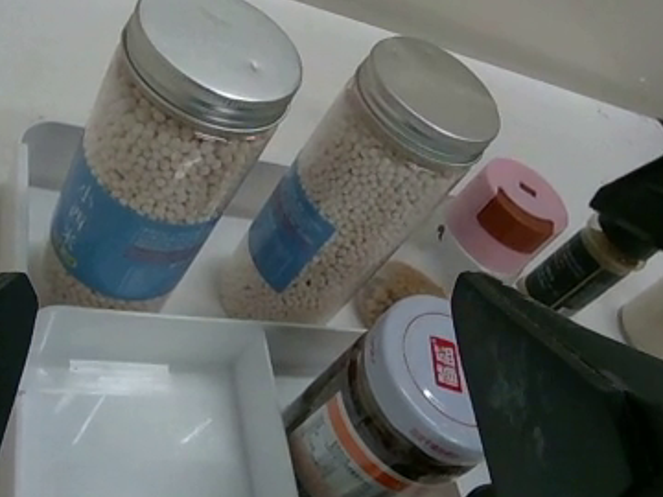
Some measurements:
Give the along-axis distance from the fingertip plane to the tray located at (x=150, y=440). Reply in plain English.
The tray located at (x=150, y=440) lies ahead of the gripper tips, along the gripper axis, by 3.0 cm.
